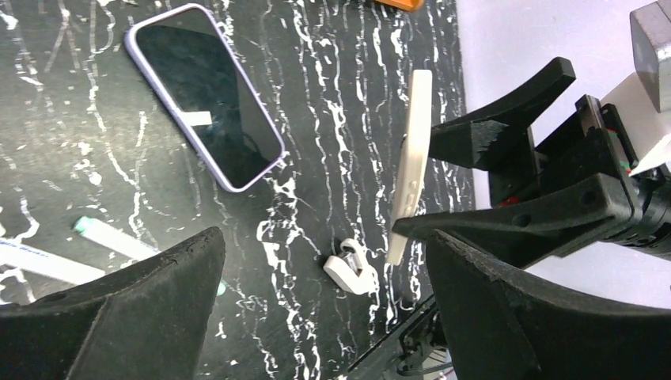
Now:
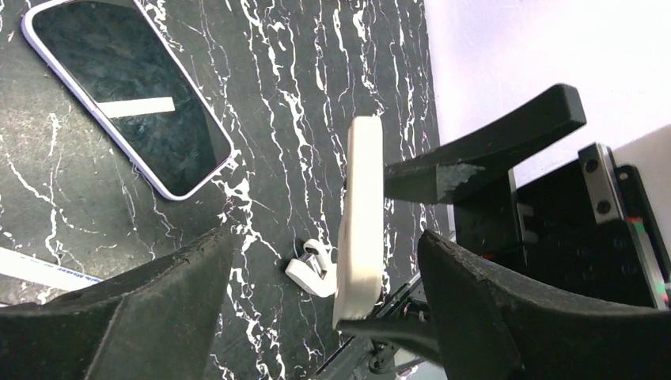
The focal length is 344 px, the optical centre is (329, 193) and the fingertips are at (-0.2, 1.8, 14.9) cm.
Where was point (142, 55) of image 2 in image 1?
[214, 64]
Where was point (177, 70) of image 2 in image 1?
[241, 78]
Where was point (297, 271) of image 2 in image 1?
[335, 267]
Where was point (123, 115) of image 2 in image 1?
[196, 114]
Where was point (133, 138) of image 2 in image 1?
[203, 134]
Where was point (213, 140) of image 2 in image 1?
[267, 140]
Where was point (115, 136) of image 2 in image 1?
[189, 132]
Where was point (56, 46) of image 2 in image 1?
[150, 55]
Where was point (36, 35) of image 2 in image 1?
[137, 47]
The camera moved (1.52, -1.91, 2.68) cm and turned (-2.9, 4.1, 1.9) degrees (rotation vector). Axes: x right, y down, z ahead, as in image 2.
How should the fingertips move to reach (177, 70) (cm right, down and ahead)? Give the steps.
In image 1: (241, 78)
Lens distortion: small
Corrected for the turn = (241, 78) rotated by (2.9, -4.1, -1.9) degrees = (208, 59)
Disparity in x = 208 - 177 = 31 px
Pixels from centre = 208 - 329 = -121 px
Depth = (focal length * move right - pixels from centre * move ahead) / disparity = (344 * 1.52 - (-121) * 2.68) / 31 = (522.88 - (-324.28)) / 31 = 847.16 / 31 = 27.3 cm
Right of the camera = (x - centre x) * depth / focal length = (177 - 329) * 27.3 / 344 = -12.1 cm
Down from the camera = (y - centre y) * depth / focal length = (70 - 193) * 27.3 / 344 = -9.8 cm
From the fingertips = (right, down, depth) - fingertips = (-12.1, -9.8, 27.3) - (-0.2, 1.8, 14.9) = (-11.9, -11.6, 12.4) cm
Between the fingers? no
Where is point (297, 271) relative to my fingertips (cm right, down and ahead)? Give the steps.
In image 1: (335, 267)
Lens distortion: small
Corrected for the turn = (335, 267) rotated by (2.9, -4.1, -1.9) degrees = (313, 249)
Disparity in y = 249 - 271 = -22 px
Pixels from centre = 249 - 193 = 56 px
Depth = (focal length * move down - pixels from centre * move ahead) / disparity = (344 * (-1.91) - 56 * 2.68) / (-22) = (-657.04 - 150.08) / (-22) = -807.12 / (-22) = 36.7 cm
Right of the camera = (x - centre x) * depth / focal length = (297 - 329) * 36.7 / 344 = -3.4 cm
Down from the camera = (y - centre y) * depth / focal length = (271 - 193) * 36.7 / 344 = 8.3 cm
From the fingertips = (right, down, depth) - fingertips = (-3.4, 8.3, 36.7) - (-0.2, 1.8, 14.9) = (-3.2, 6.5, 21.8) cm
Between the fingers? no
